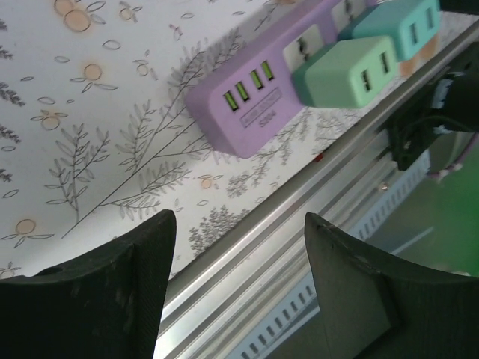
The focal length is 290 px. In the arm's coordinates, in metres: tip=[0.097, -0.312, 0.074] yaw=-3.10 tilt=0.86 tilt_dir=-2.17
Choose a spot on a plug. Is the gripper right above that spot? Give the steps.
Plug: pixel (346, 71)
Spot straight below the gripper: (187, 191)
Gap right in the picture ≈ 0.059 m
Gap up in the picture ≈ 0.074 m
Picture right, in the arm's axes = (cos(yaw), sin(yaw)) = (cos(-3.10), sin(-3.10)) = (-0.999, -0.042)
Picture up, in the arm's axes = (-sin(yaw), cos(yaw)) = (0.042, -0.999)
Move = gap right * picture right + gap up * picture up = 0.059 * (-0.999, -0.042) + 0.074 * (0.042, -0.999) = (-0.056, -0.076) m
Target = tip + move = (0.097, -0.312) + (-0.056, -0.076) = (0.041, -0.388) m
Length of the move = sqrt((-0.056)^2 + (-0.076)^2) = 0.094 m
Lined up (within 0.02 m)? 0.094 >= 0.02, so no
